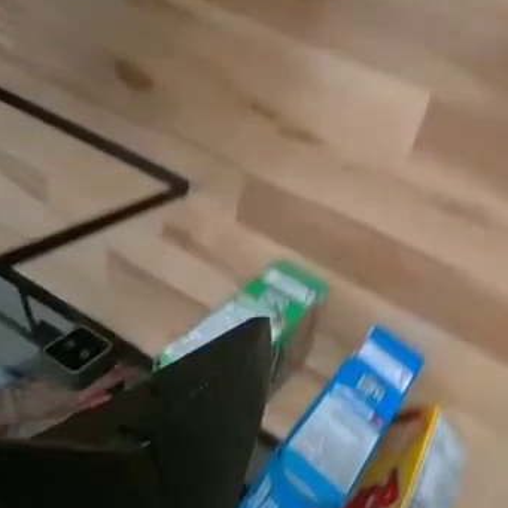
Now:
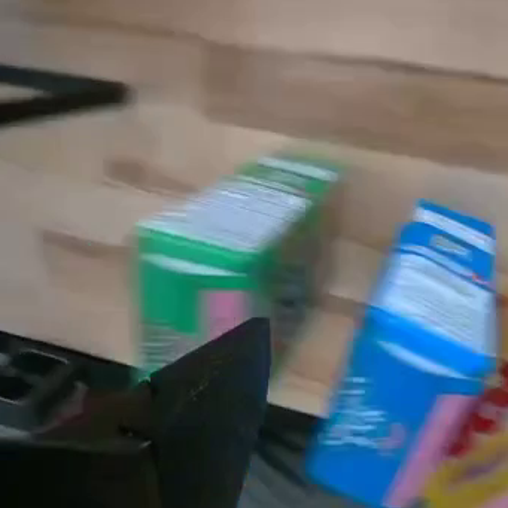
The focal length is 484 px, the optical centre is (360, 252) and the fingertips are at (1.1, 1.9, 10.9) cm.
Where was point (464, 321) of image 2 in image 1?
[346, 462]
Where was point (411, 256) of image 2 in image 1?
[332, 398]
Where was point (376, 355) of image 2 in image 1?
[278, 475]
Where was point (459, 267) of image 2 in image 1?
[367, 410]
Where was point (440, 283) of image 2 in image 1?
[341, 425]
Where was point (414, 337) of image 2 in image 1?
[305, 471]
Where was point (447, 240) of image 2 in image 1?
[372, 379]
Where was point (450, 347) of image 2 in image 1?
[325, 484]
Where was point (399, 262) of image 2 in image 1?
[322, 403]
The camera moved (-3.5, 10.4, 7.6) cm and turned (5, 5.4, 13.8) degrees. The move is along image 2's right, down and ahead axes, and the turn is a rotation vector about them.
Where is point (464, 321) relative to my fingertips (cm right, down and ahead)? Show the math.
Same point in image 1: (346, 462)
Lens distortion: small
With the camera's turn undone = (346, 462) rotated by (-5, -5.4, -13.8) degrees = (357, 517)
Shift in y = 517 - 321 = 196 px
Pixels from centre = 517 - 252 = 265 px
Depth = (focal length * move down - pixels from centre * move ahead) / shift = (484 * 10.4 - 265 * 7.6) / 196 = (5033.6 - 2014) / 196 = 3019.6 / 196 = 15.4 cm
Right of the camera = (x - centre x) * depth / focal length = (464 - 360) * 15.4 / 484 = 3.3 cm
Down from the camera = (y - centre y) * depth / focal length = (321 - 252) * 15.4 / 484 = 2.2 cm
Offset = (right, down, depth) - fingertips = (3.3, 2.2, 15.4) - (1.1, 1.9, 10.9) = (2.2, 0.3, 4.5) cm
Between the fingers? no
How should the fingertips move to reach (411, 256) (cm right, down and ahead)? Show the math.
Same point in image 1: (332, 398)
Lens distortion: small
With the camera's turn undone = (332, 398) rotated by (-5, -5.4, -13.8) degrees = (327, 454)
Shift in y = 454 - 256 = 198 px
Pixels from centre = 454 - 252 = 202 px
Depth = (focal length * move down - pixels from centre * move ahead) / shift = (484 * 10.4 - 202 * 7.6) / 198 = (5033.6 - 1535.2) / 198 = 3498.4 / 198 = 17.7 cm
Right of the camera = (x - centre x) * depth / focal length = (411 - 360) * 17.7 / 484 = 1.9 cm
Down from the camera = (y - centre y) * depth / focal length = (256 - 252) * 17.7 / 484 = 0.1 cm
Offset = (right, down, depth) - fingertips = (1.9, 0.1, 17.7) - (1.1, 1.9, 10.9) = (0.8, -1.8, 6.8) cm
Between the fingers? no
